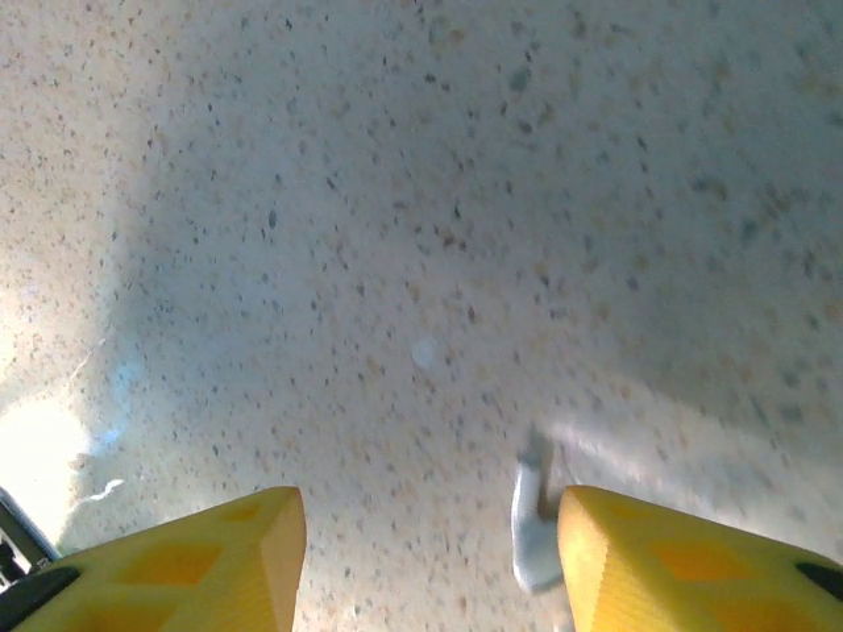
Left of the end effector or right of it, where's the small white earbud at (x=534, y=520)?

That's right.

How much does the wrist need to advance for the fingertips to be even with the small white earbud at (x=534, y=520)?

About 3.0 cm, forward only.

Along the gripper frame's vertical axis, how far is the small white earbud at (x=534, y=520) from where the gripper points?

Go 3.5 cm down.

